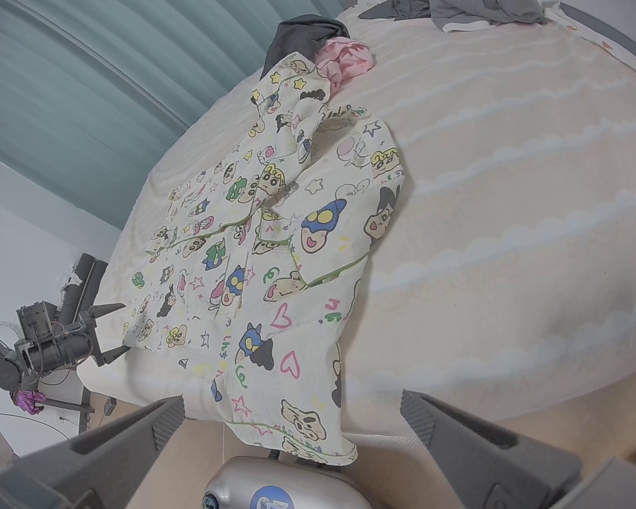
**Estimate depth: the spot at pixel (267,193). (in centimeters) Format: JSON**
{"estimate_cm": 29.2}

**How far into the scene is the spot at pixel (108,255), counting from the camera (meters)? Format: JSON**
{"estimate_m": 1.940}

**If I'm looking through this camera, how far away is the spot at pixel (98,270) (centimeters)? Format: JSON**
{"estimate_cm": 178.4}

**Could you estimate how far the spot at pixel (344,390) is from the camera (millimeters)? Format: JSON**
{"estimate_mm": 159}

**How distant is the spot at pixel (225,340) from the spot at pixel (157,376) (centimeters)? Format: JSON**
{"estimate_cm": 17.9}

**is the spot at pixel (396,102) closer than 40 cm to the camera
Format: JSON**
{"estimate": true}

